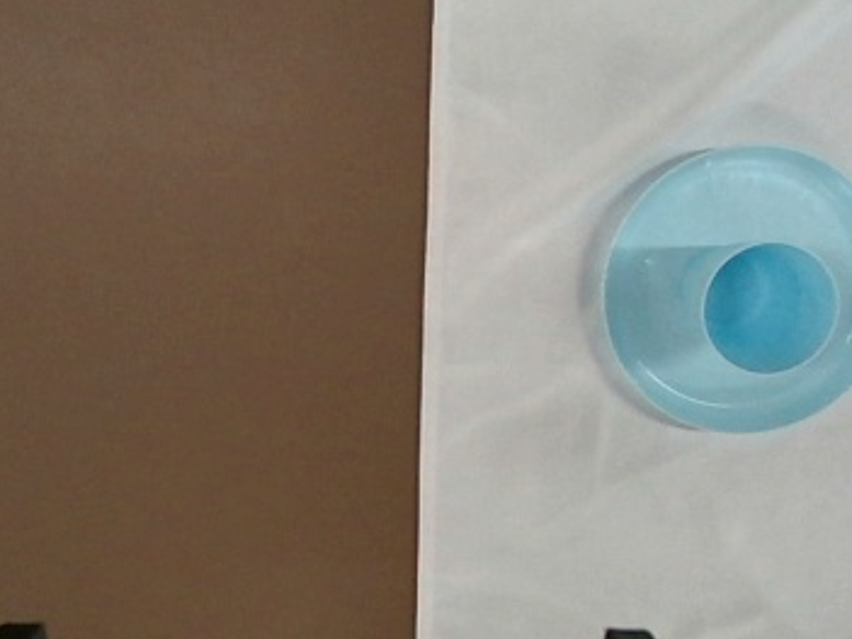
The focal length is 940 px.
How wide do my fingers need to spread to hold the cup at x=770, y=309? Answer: 0.082 m
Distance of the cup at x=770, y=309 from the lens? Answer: 0.600 m
